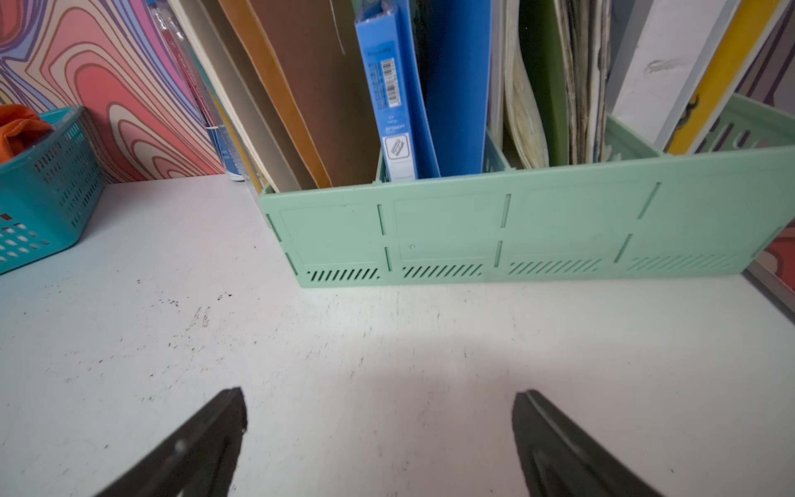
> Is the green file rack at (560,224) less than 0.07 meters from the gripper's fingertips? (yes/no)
no
